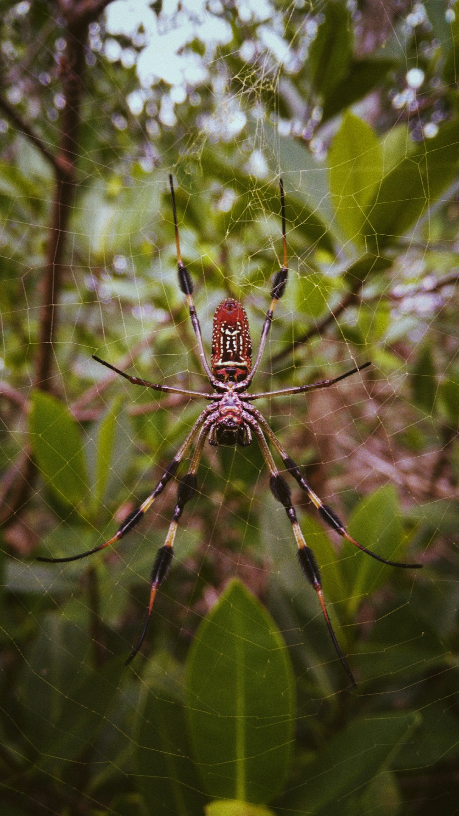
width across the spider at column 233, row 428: 7.4 centimeters
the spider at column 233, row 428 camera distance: 10.4 centimeters
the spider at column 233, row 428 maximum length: 10.3 centimeters
